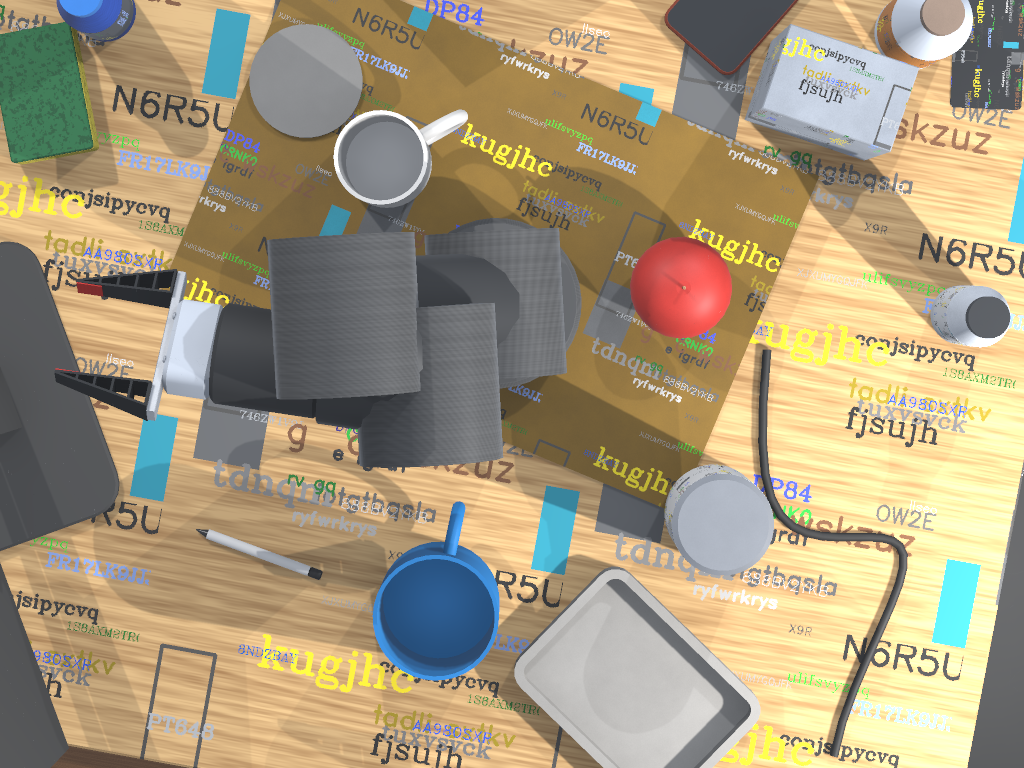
Compute the depth of the mug located at [437, 608] in camera coordinates. No need to be exact.

Seen from the camera, the mug located at [437, 608] lies at a depth of 7 feet.

How far away does the can located at [719, 520] sit from the point where this was shot? No need to be exact.

The estimated depth of the can located at [719, 520] from the camera is 7 feet.

Would the sponge located at [45, 94] be more than 20 feet from the camera in this shot?

no

Quick one: depth of the coaster located at [306, 81]? No need to be exact.

In camera coordinates, the coaster located at [306, 81] has a depth of 7 feet.

If you measured straight from the can located at [719, 520] to the sponge located at [45, 94] with a ruler, what would you get? No need to be exact.

Measured point to point, the can located at [719, 520] and the sponge located at [45, 94] are 2 feet apart.

Pixel [57, 422] is how far from the camera? No need to be exact.

Pixel [57, 422] appears at a camera distance of 7 feet.

